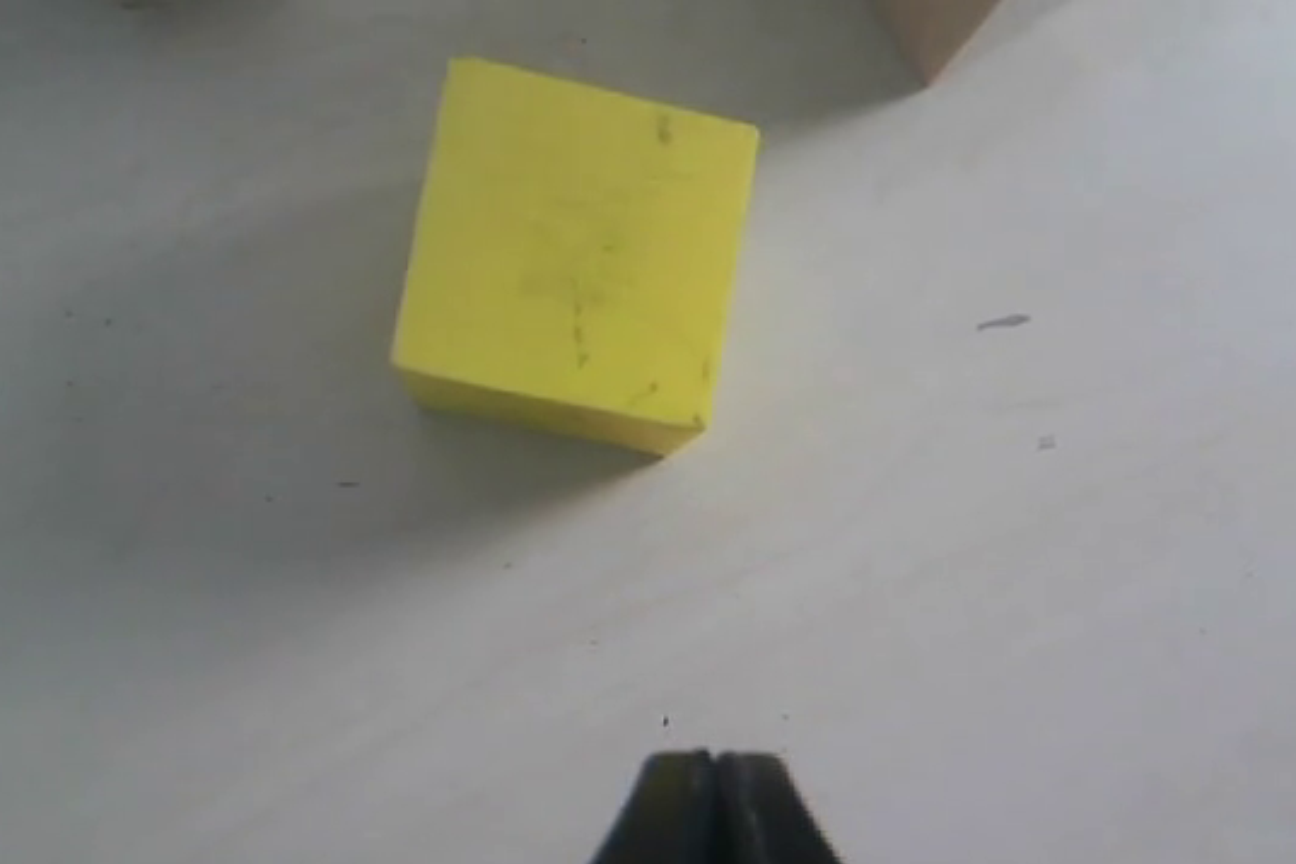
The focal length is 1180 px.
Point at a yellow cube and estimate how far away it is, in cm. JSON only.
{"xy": [578, 254], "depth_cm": 22.7}
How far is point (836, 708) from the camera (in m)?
0.292
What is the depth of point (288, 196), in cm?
27.8
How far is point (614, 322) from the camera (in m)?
0.227
